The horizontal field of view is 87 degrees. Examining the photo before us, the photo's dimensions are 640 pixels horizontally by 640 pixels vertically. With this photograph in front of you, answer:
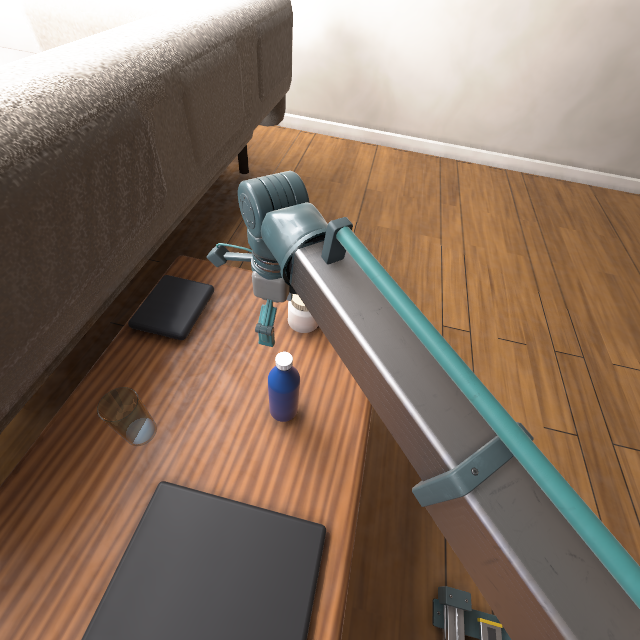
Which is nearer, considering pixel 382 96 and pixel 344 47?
pixel 344 47

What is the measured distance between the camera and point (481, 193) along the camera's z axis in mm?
2433

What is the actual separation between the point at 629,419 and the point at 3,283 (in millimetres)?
2017

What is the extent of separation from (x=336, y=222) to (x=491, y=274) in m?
1.833

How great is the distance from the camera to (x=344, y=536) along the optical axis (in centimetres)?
64.8

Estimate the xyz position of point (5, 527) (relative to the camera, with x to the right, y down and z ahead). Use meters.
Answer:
(-0.567, 0.374, 0.611)

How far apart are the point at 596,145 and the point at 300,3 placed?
2366 mm

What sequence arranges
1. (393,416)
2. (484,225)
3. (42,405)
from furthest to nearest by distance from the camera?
(484,225) → (42,405) → (393,416)

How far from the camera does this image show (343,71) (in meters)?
2.532

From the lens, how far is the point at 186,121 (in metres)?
0.997

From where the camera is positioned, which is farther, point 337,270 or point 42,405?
point 42,405

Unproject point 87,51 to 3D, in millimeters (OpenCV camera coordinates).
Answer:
(-527, -609, 768)

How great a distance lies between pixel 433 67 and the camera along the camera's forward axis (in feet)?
7.867

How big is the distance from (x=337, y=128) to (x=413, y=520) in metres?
2.777

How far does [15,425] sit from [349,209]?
1.906 meters

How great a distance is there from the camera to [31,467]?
2.215 ft

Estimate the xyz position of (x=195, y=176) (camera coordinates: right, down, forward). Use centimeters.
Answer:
(-41.0, -47.3, 111.6)

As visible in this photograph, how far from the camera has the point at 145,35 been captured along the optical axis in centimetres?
89.2

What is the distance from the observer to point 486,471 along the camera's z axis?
23.6cm

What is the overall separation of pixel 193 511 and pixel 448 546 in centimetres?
82.3

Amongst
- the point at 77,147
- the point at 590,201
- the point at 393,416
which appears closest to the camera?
the point at 393,416

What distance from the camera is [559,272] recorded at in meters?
1.939

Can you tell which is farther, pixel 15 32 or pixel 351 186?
pixel 15 32
